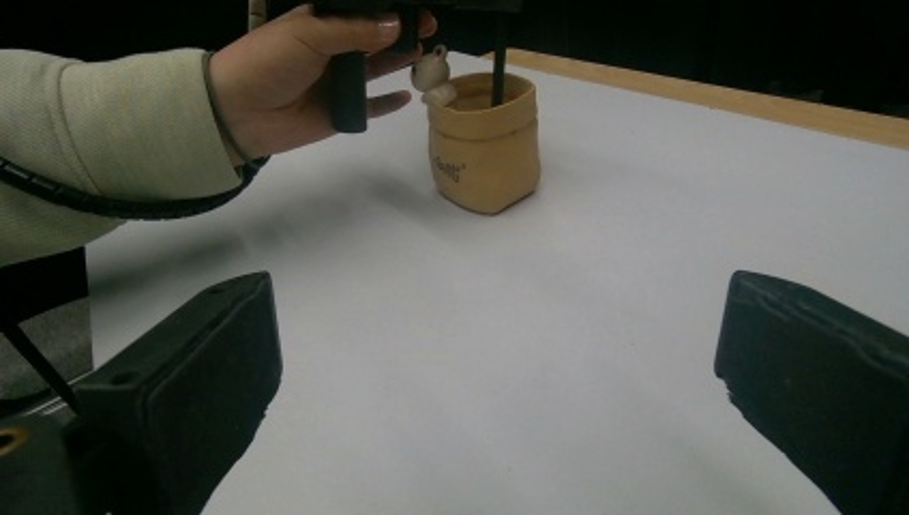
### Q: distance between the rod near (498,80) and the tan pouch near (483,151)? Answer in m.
0.054

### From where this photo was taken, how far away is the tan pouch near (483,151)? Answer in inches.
12.0

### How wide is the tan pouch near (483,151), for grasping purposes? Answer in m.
0.074

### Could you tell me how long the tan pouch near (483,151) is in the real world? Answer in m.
0.106

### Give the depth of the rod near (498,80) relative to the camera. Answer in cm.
31.7

